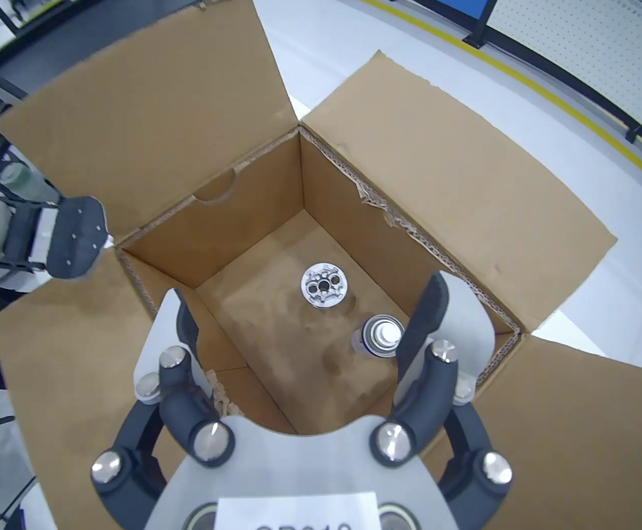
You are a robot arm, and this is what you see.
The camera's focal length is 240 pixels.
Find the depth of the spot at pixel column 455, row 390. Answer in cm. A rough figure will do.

around 7 cm

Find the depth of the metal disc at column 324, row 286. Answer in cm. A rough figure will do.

around 31 cm

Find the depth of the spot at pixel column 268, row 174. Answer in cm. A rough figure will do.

around 29 cm

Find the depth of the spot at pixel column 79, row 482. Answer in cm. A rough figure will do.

around 14 cm

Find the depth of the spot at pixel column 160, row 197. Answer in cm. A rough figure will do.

around 23 cm

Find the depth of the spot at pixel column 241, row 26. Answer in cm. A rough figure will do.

around 20 cm

